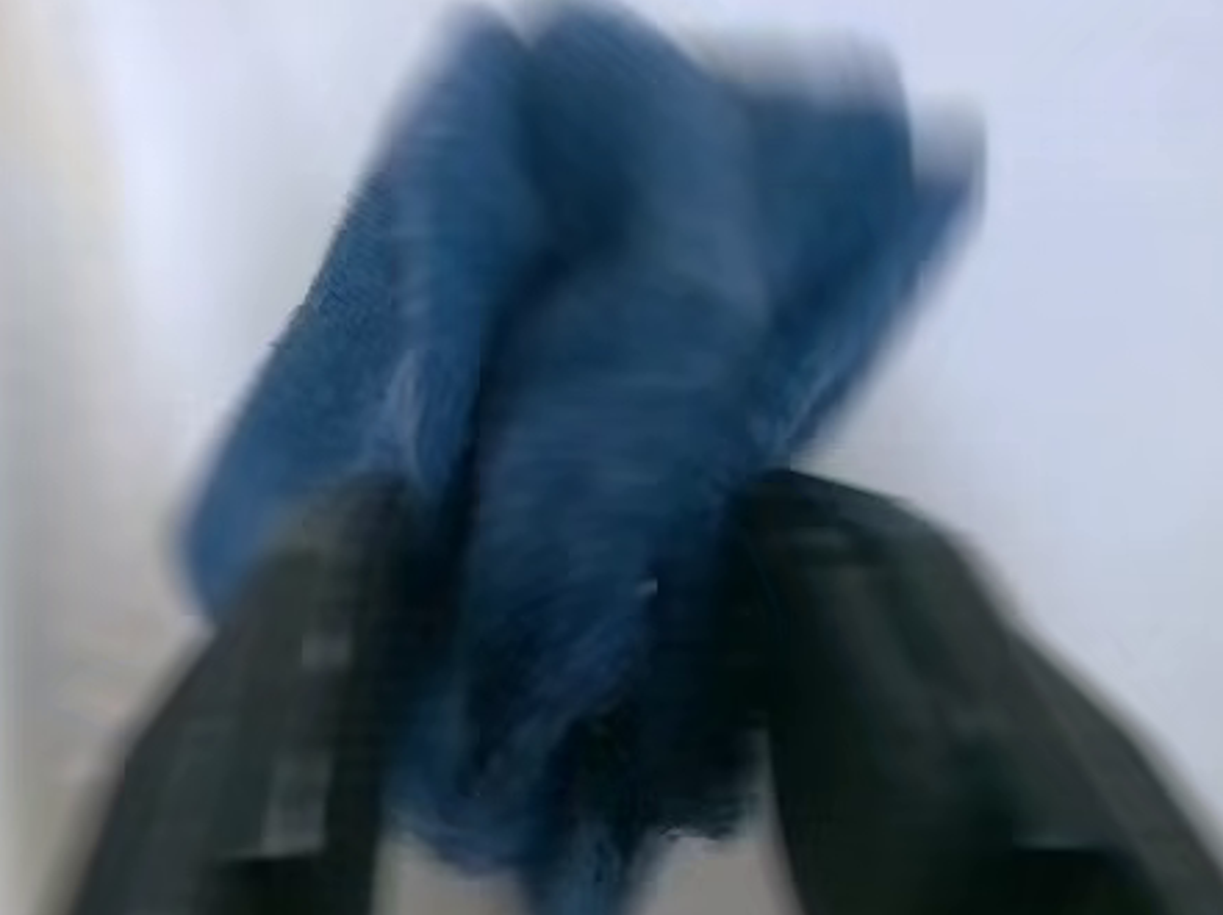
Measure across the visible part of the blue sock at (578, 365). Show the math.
Actual size ≈ 7.7 cm
Edge pixels: (405, 822), (696, 55)
Apparent size = √((696 − 405)² + (822 − 55)²) = 820 px
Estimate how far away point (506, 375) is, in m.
0.09
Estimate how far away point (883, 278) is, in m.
0.10
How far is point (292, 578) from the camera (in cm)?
7.4
